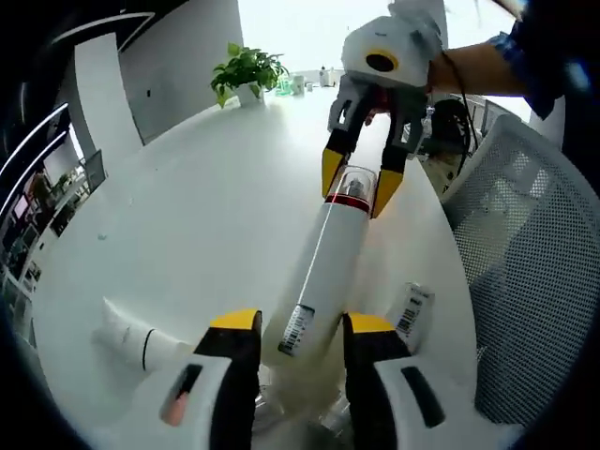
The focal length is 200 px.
- How far apart, point to point, are point (369, 280) and the white desk seen at (187, 216)?
A) 104.8 centimeters B) 25.2 centimeters C) 12.3 centimeters D) 51.4 centimeters
- B
- Point (411, 263) is it farther from camera than point (277, 224)?
A) No B) Yes
- A
- Answer this for the image: point (242, 105) closer to the camera than the white desk seen at (187, 216)?
A) No B) Yes
- A
- Say which is more distant from the camera: point (369, 280) or point (355, 339).
A) point (369, 280) B) point (355, 339)
- A
- Looking at this photo, what's the depth of point (445, 326)?
A) 11.7 centimeters B) 5.6 centimeters
- A
- Check: point (447, 322) nearer than 26 centimeters to camera?
A) No B) Yes
- B
